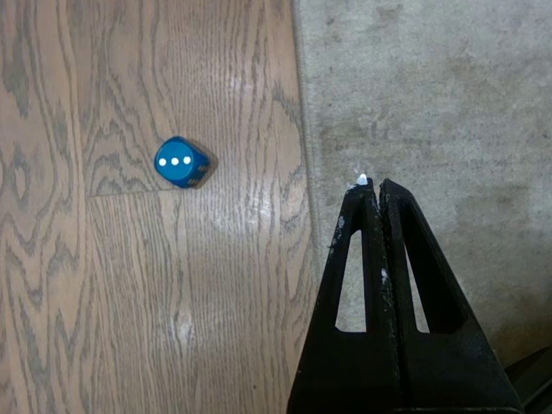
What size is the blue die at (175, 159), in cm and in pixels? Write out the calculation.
Physical size ≈ 5.8 cm
Edge pixels: (160, 147), (200, 179)
Size in pixels = √((200 − 160)² + (179 − 147)²) = 51 px
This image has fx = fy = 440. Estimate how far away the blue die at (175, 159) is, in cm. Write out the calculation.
Depth = focal length × physical size / size in pixels = 440 × 5.8 / 51 = 50.0 cm
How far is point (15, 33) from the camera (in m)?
0.57
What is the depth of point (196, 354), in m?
0.57
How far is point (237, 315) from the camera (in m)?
0.57
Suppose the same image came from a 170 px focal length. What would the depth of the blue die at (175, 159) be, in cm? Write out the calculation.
Depth = focal length × physical size / size in pixels = 170 × 5.8 / 51 = 19.3 cm
